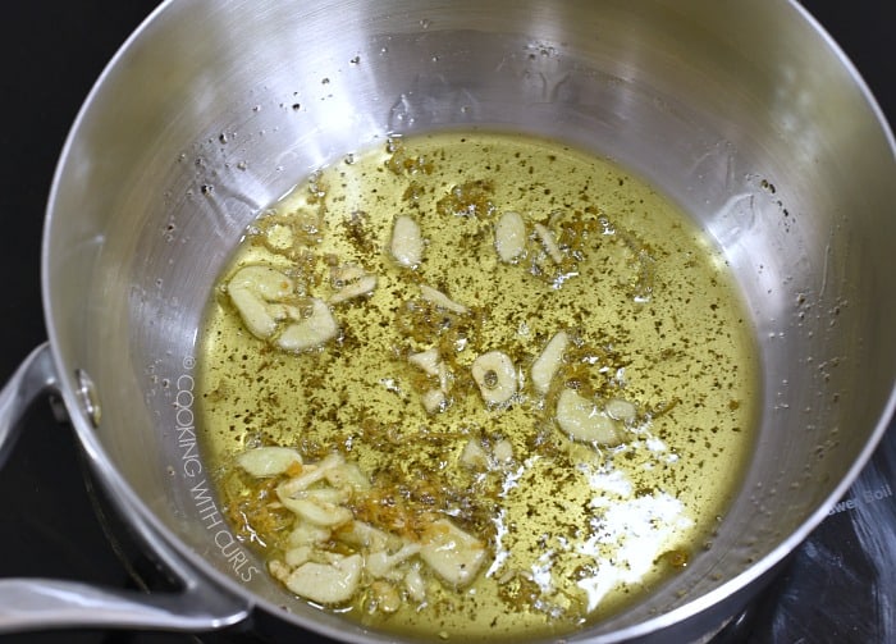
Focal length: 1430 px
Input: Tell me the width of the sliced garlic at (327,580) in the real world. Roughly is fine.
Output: 1 centimetre.
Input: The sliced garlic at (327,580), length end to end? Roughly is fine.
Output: 2 centimetres.
